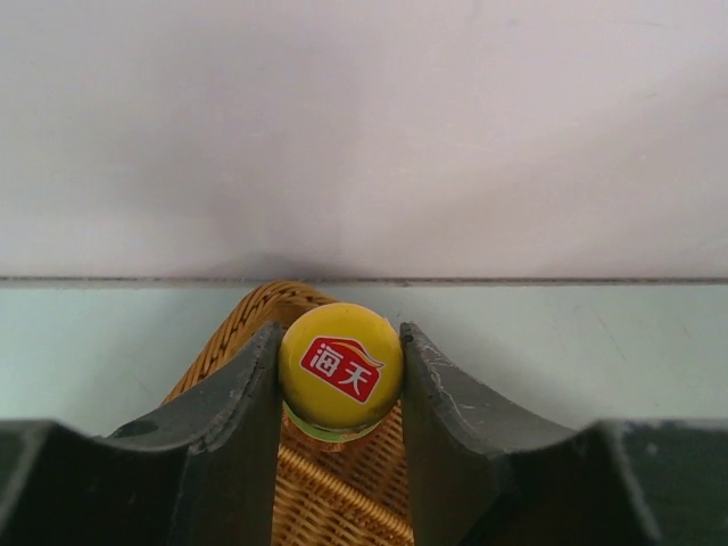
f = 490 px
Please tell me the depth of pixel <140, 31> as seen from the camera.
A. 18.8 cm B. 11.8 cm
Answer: A. 18.8 cm
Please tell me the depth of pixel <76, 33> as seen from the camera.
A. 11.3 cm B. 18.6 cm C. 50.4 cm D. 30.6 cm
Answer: B. 18.6 cm
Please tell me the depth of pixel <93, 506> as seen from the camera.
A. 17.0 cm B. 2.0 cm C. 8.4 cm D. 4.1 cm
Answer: D. 4.1 cm
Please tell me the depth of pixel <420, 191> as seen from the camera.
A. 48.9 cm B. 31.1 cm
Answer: B. 31.1 cm
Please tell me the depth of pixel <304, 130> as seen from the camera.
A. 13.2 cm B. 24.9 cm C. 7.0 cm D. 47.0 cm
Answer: B. 24.9 cm
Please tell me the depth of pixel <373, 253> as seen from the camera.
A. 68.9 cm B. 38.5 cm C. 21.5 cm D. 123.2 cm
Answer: B. 38.5 cm
